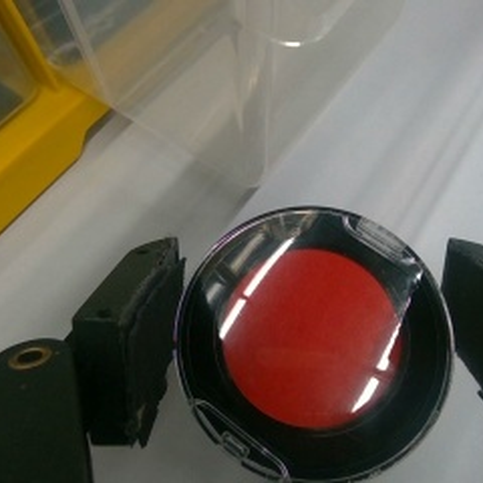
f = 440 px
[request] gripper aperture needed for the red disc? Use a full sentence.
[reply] The red disc is roughly 3.3cm across.
